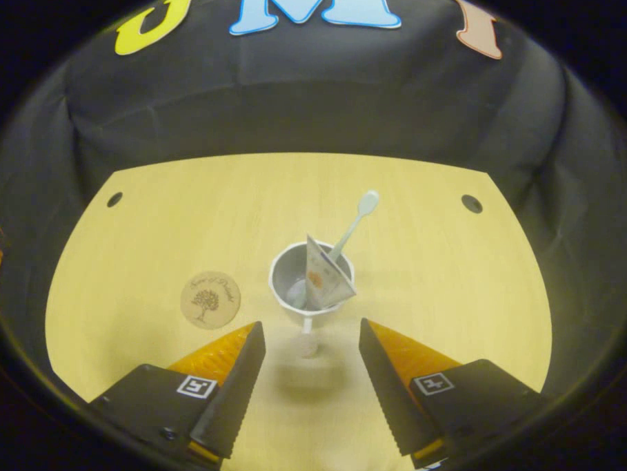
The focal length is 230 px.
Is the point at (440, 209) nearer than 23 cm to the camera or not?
nope
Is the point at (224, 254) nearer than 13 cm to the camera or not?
nope
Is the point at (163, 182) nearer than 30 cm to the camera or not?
nope
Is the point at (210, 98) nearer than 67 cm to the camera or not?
yep
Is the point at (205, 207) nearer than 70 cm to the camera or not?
yep
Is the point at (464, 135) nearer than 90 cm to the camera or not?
yep
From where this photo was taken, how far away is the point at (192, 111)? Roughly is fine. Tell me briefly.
The point at (192, 111) has a depth from the camera of 41 cm.
